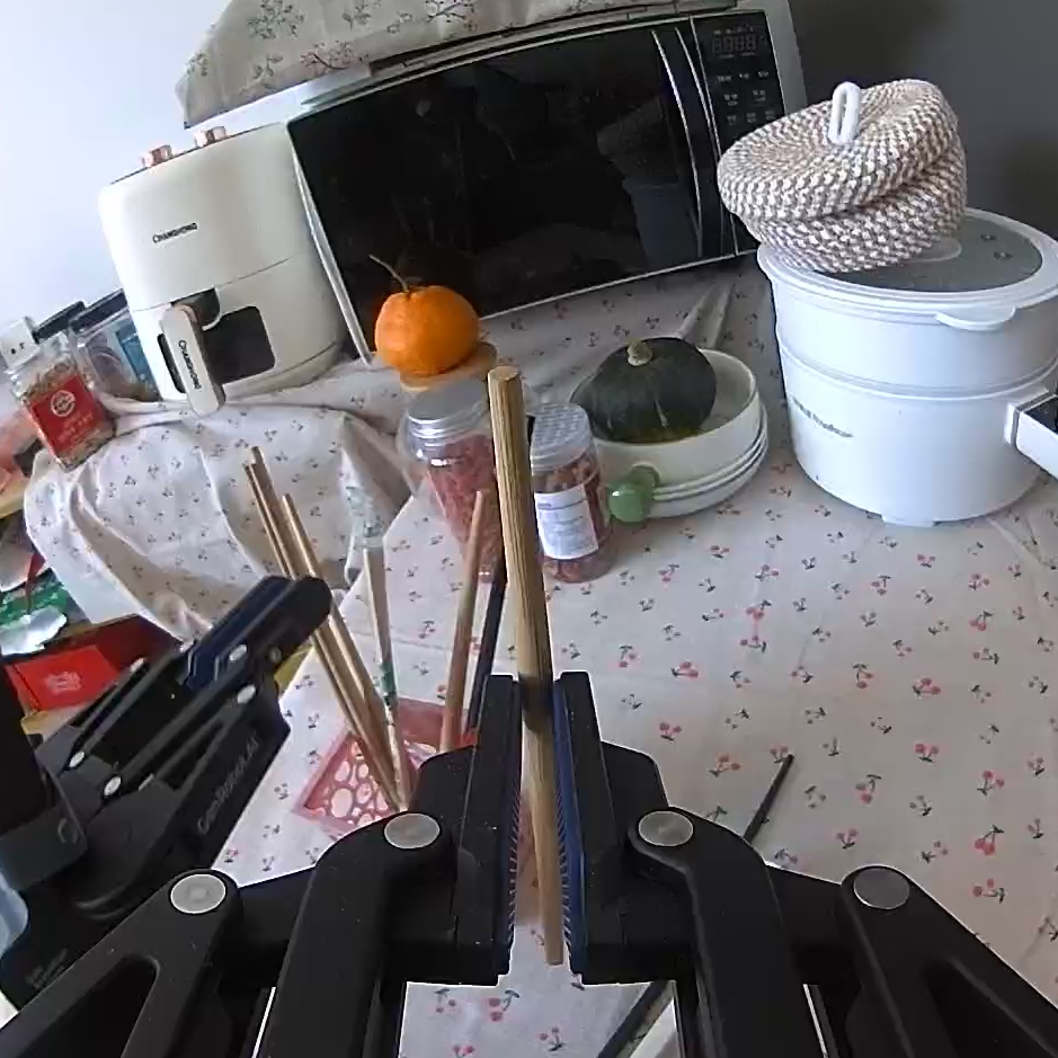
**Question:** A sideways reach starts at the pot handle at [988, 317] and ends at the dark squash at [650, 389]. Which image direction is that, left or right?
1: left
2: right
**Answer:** 1

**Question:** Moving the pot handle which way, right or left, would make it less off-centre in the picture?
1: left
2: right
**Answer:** 1

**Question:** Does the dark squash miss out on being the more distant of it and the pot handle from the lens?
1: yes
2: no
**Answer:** 2

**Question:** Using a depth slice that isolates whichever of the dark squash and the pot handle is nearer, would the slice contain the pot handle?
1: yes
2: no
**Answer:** 1

